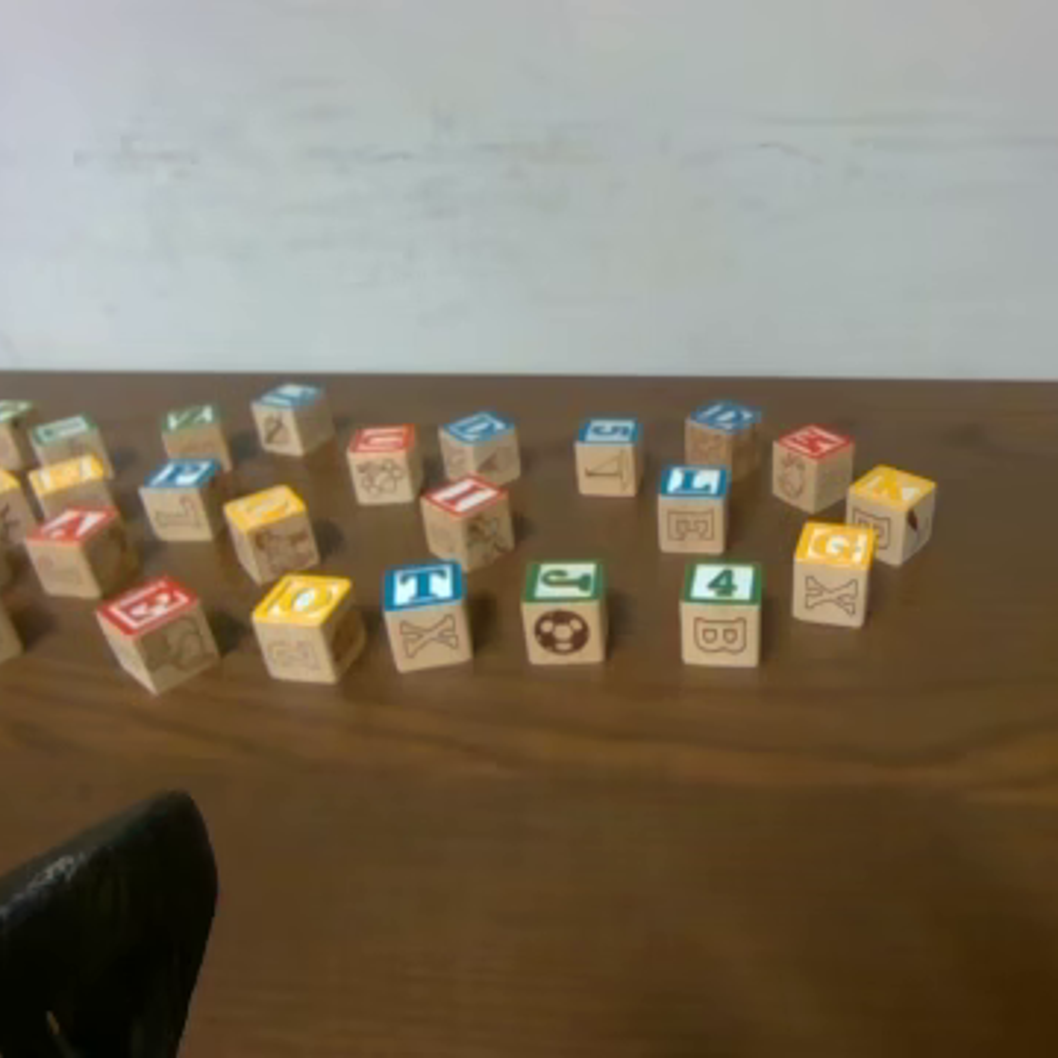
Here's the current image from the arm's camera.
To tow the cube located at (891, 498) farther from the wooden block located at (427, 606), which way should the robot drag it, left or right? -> right
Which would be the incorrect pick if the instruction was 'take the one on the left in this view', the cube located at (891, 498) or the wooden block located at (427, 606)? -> the cube
